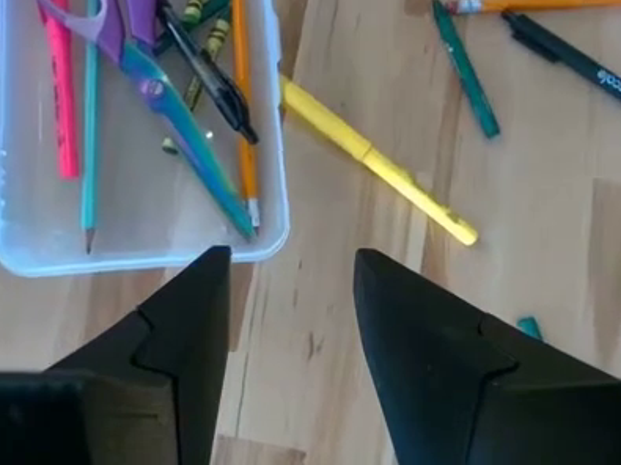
Question: If the scissors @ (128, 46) were pushed directly away from the centre of the photo, which way would it move in the image, left or right?
Answer: left

Question: When adding a border on one side to centre the scissors, which side is left without a border, left or right?
Answer: right

